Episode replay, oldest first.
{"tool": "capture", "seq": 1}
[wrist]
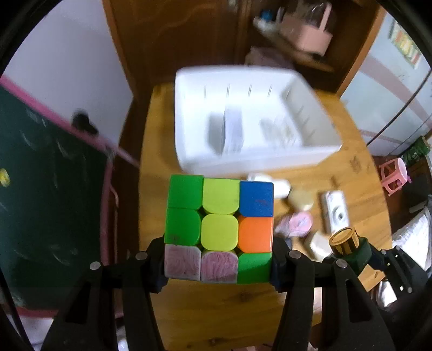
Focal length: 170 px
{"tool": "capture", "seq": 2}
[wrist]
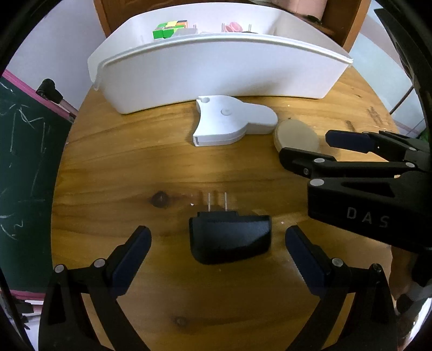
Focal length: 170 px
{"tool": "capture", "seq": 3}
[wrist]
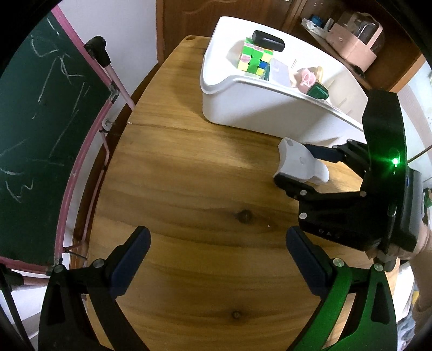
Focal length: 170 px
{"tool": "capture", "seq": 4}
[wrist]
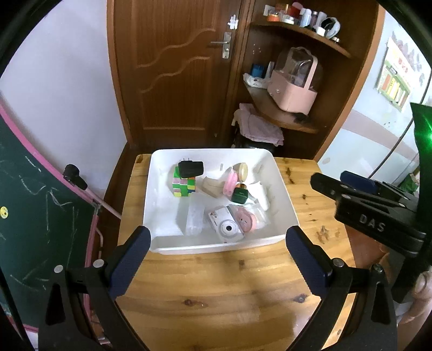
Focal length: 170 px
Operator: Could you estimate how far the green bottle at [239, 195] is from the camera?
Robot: 40.1 cm
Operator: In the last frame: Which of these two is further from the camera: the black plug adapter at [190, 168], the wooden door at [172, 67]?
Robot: the wooden door
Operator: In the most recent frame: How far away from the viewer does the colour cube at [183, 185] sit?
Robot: 37.9 cm
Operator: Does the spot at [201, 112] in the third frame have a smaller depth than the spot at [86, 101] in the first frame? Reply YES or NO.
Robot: YES
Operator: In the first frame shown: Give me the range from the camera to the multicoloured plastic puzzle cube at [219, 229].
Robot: 7.7 cm
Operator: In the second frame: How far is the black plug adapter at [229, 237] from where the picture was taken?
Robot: 10.6 cm
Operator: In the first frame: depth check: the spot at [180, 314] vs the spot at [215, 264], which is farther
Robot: the spot at [180, 314]
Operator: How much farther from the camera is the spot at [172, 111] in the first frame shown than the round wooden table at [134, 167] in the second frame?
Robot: 22.0 cm
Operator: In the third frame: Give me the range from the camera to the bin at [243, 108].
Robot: 16.7 cm
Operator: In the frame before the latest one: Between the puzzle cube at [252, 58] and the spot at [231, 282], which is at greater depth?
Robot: the puzzle cube at [252, 58]
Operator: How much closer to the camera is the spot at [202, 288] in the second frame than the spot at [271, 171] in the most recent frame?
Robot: 30.9 cm
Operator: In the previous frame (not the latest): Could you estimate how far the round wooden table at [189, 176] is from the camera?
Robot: 17.9 cm
